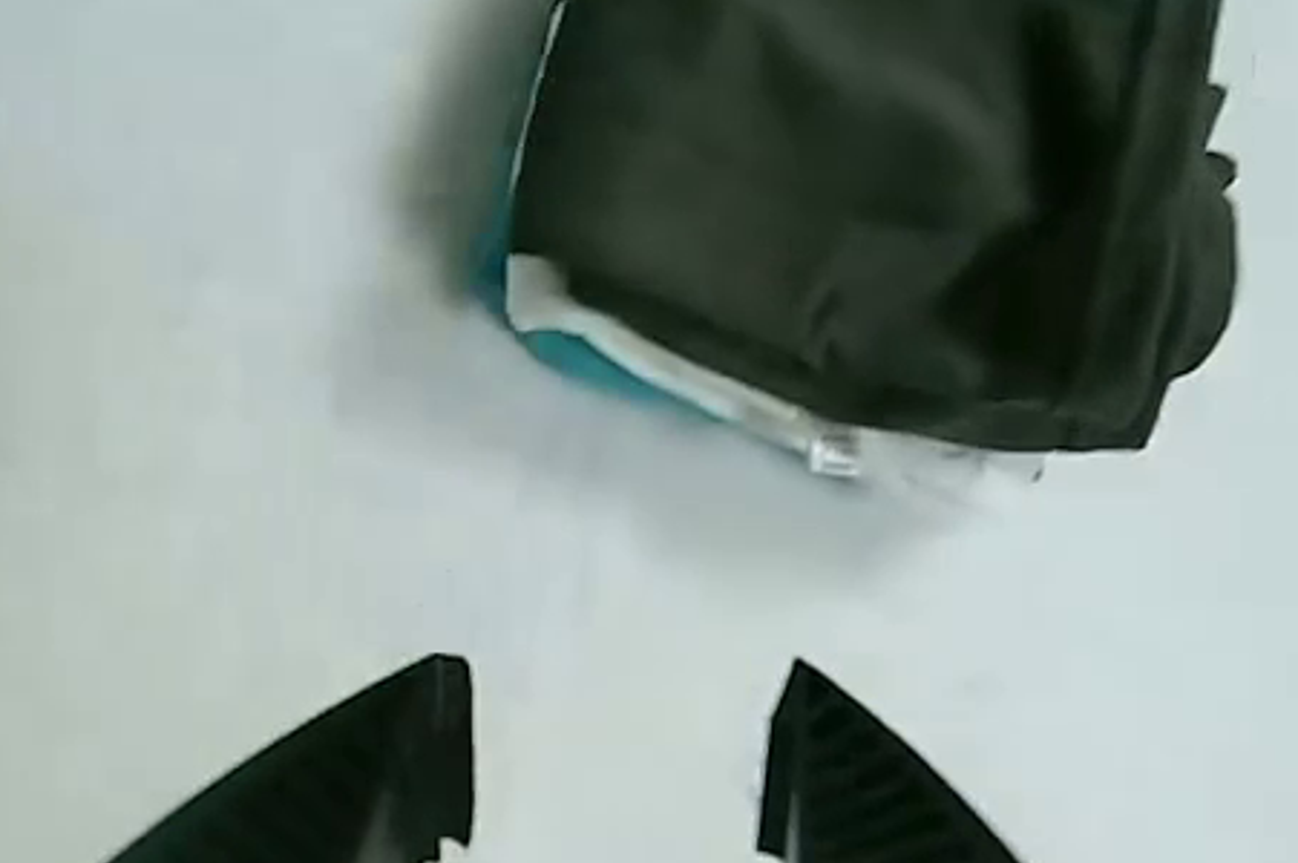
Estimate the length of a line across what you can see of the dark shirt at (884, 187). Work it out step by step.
Physical size ≈ 17.6 cm
Edge pixels: (535, 80), (1234, 294)
Size in the image = sqrt((1234 - 535)^2 + (294 - 80)^2) = 731 px
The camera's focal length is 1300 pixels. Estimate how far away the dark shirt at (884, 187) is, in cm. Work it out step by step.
Distance = focal length * physical size / size in the image = 1300 * 17.6 / 731 = 31.3 cm
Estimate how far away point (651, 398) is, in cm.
35.6
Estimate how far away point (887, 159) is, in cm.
31.4
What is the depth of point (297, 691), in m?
0.320
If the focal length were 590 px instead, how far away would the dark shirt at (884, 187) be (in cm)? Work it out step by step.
Distance = focal length * physical size / size in the image = 590 * 17.6 / 731 = 14.2 cm
